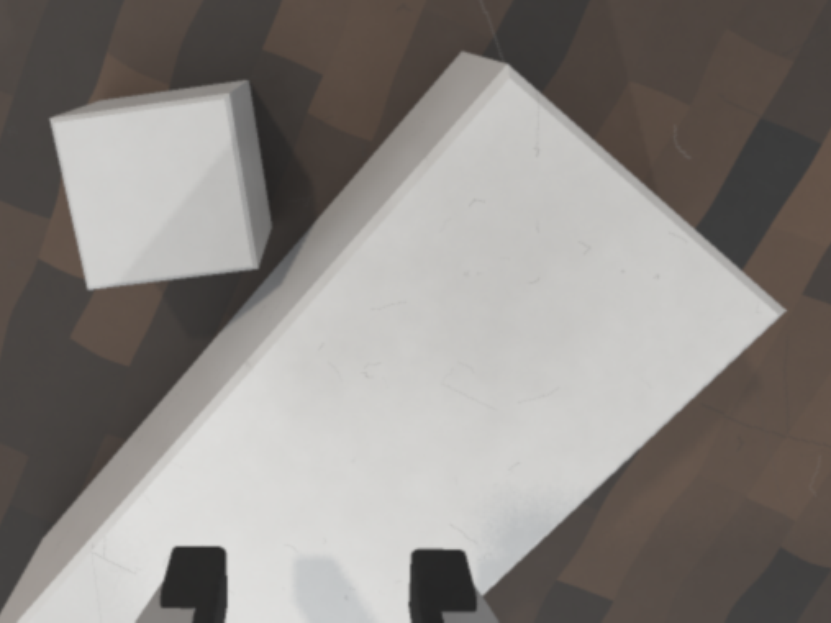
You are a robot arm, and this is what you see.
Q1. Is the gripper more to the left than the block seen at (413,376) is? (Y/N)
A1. Y

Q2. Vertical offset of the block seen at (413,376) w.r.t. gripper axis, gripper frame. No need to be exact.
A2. 14 millimeters up

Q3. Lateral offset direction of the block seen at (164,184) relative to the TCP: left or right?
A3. left

